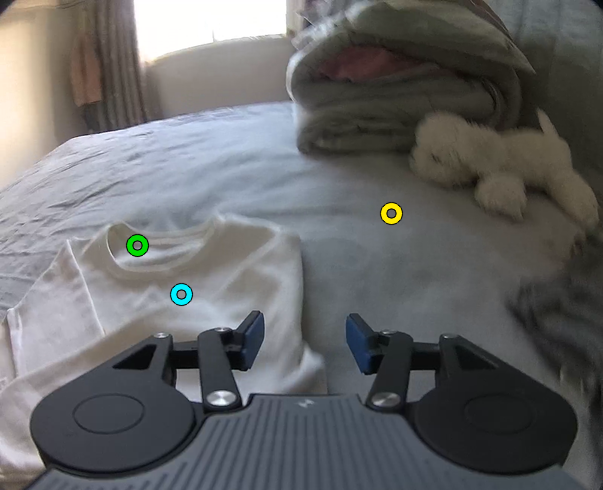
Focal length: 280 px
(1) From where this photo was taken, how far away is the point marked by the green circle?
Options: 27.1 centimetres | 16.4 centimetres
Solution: 27.1 centimetres
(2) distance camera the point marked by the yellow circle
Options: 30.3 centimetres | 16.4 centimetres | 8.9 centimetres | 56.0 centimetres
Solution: 30.3 centimetres
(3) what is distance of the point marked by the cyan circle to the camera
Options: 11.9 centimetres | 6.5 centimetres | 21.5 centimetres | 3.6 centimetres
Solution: 21.5 centimetres
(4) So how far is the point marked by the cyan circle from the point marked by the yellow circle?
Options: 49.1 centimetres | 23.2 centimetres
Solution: 23.2 centimetres
